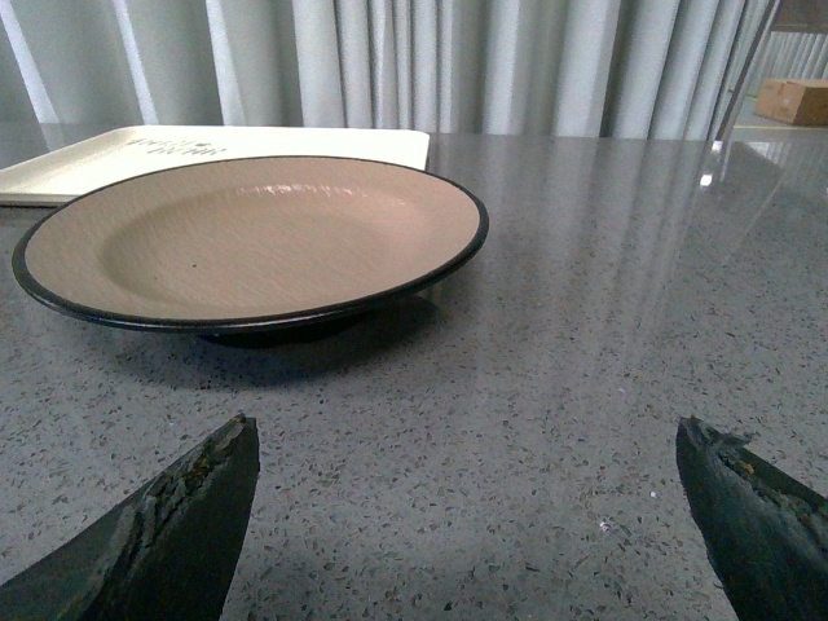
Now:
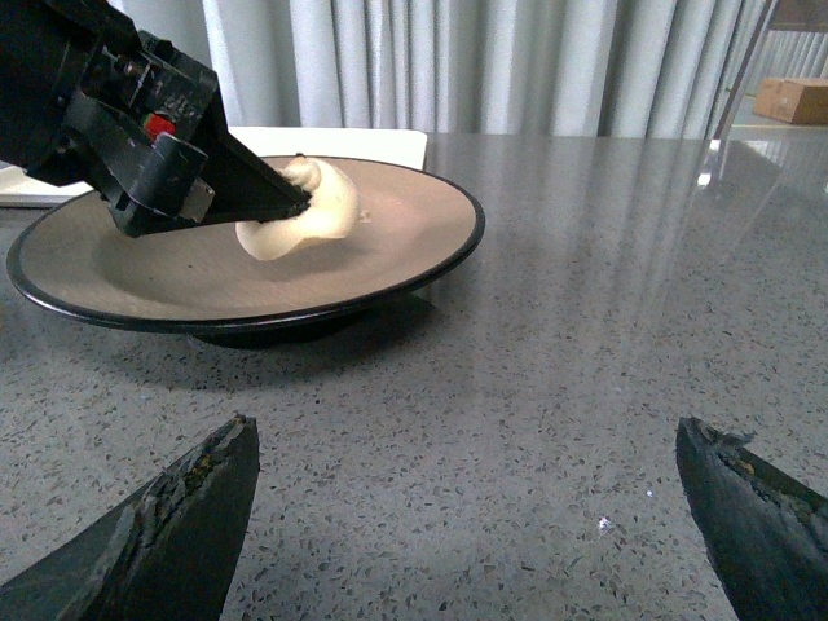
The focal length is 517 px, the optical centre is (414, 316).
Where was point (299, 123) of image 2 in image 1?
[301, 123]
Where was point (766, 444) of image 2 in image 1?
[769, 446]
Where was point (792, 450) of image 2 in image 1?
[795, 452]
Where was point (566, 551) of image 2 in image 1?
[570, 552]
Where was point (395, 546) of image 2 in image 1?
[400, 546]
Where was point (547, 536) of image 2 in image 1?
[552, 537]
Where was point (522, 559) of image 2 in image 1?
[526, 560]
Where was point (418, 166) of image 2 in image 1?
[420, 166]
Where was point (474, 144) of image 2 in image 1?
[476, 144]
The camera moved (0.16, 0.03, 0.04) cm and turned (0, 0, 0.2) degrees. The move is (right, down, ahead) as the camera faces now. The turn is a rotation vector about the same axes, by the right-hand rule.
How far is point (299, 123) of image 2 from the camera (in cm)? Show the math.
In image 1: (301, 123)
Lens distortion: small
With the camera's turn undone = (301, 123) rotated by (0, 0, -0.2) degrees = (300, 123)
Parallax in x = 300 - 299 = 1 px, too small to triangulate
Estimated depth: about 71.2 cm
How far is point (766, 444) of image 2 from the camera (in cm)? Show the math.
In image 1: (769, 446)
Lens distortion: small
With the camera's turn undone = (769, 446) rotated by (0, 0, -0.2) degrees = (769, 445)
Parallax in x = 769 - 766 = 3 px, too small to triangulate
Estimated depth: about 19.5 cm
